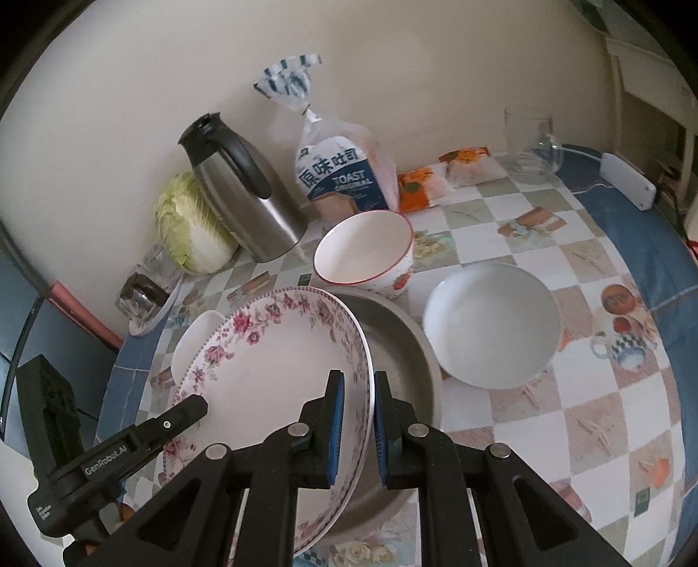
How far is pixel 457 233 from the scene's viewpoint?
0.322 m

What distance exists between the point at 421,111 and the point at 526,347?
41.5 centimetres

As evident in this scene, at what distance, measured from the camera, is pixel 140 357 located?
0.472m

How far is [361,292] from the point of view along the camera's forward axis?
24.6 centimetres

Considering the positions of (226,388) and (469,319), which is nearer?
(226,388)

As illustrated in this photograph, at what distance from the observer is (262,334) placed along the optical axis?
7.77 inches

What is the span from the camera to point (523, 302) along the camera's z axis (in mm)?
199

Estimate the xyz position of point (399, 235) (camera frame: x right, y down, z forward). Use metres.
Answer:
(0.052, -0.082, 0.294)

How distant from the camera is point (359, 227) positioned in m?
0.321

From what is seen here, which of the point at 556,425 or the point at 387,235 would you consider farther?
the point at 387,235

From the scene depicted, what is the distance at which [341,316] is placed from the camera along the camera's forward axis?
14.6cm

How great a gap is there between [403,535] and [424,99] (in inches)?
22.79

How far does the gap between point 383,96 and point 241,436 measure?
1.649ft

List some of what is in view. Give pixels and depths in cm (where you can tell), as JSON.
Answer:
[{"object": "glass jug", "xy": [532, 144]}, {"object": "red-rimmed bowl", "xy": [364, 251], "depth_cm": 33.8}, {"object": "white bowl", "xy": [493, 323], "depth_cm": 21.6}, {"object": "pan", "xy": [402, 349], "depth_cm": 20.8}]

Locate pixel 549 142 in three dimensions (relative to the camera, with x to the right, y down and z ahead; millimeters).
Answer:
(270, -228, 242)

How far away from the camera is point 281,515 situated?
0.147 ft

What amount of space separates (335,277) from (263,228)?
0.600 feet

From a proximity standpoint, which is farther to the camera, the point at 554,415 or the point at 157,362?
the point at 157,362
